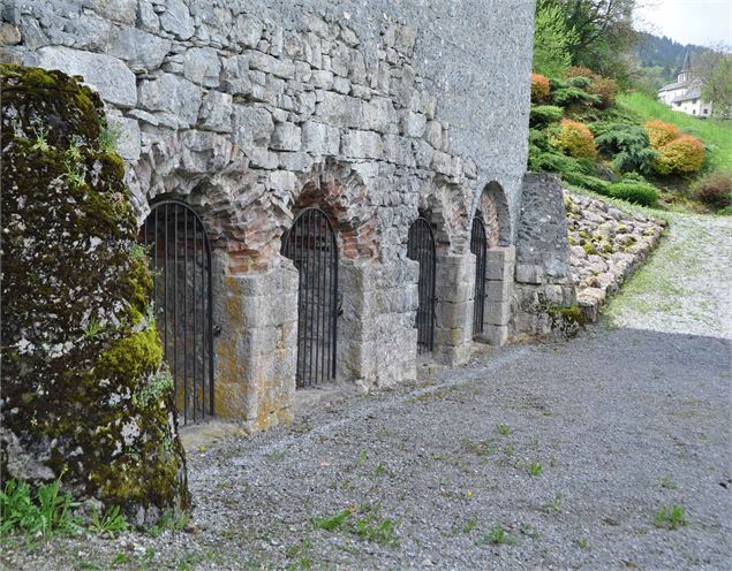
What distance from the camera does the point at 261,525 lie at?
4.01 metres

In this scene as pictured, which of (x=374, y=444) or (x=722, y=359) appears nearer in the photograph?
(x=374, y=444)

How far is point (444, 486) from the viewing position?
16.4 feet

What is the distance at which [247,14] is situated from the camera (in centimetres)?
573

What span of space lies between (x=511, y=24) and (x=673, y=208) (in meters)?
12.7

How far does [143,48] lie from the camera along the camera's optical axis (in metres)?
4.86

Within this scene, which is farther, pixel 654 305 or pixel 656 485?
pixel 654 305

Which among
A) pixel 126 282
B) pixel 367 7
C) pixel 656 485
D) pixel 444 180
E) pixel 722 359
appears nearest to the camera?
pixel 126 282

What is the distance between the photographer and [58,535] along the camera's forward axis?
10.2 ft

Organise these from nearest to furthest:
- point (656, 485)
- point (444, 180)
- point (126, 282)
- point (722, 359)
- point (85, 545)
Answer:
point (85, 545)
point (126, 282)
point (656, 485)
point (444, 180)
point (722, 359)

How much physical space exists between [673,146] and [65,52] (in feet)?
71.7

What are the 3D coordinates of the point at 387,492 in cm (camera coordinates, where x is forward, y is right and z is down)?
(480, 15, 137)

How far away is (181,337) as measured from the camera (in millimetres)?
6371

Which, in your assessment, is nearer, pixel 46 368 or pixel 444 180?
pixel 46 368

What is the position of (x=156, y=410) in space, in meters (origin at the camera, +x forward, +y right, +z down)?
(3.69, -1.07, 0.64)

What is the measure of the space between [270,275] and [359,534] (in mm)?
2739

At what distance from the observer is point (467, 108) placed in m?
9.68

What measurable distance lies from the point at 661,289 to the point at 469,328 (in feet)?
20.3

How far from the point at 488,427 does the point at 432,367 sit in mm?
2780

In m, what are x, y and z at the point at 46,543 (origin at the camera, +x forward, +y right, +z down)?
(3.05, -1.34, 1.09)

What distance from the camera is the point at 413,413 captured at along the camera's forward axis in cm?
702

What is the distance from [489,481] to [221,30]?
12.8ft

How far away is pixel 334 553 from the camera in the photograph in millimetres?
3691
